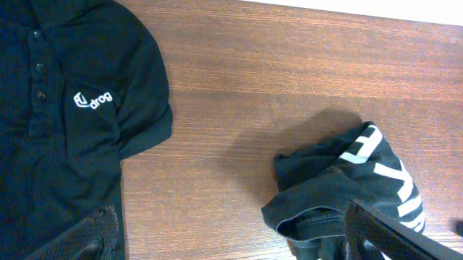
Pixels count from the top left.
If the robot shifts sideways to the camera's right, does it go away from or toward the black polo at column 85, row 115?
away from
Which direction, left or right, would you tug the white logo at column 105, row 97 to get it nearer the middle of the image?
right
